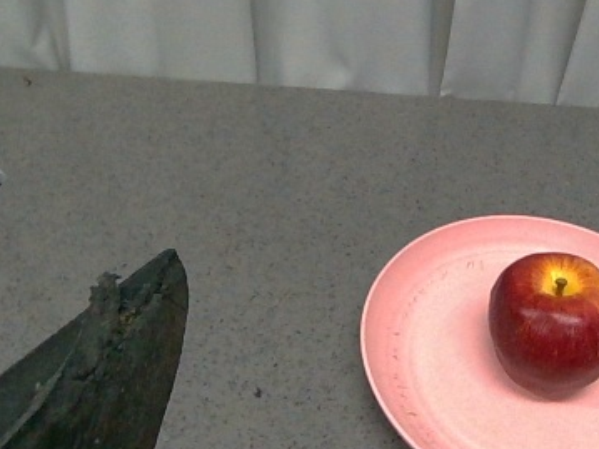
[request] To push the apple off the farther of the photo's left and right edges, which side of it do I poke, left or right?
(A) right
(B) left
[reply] (A)
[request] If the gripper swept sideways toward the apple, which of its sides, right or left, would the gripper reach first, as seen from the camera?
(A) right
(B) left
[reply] (B)
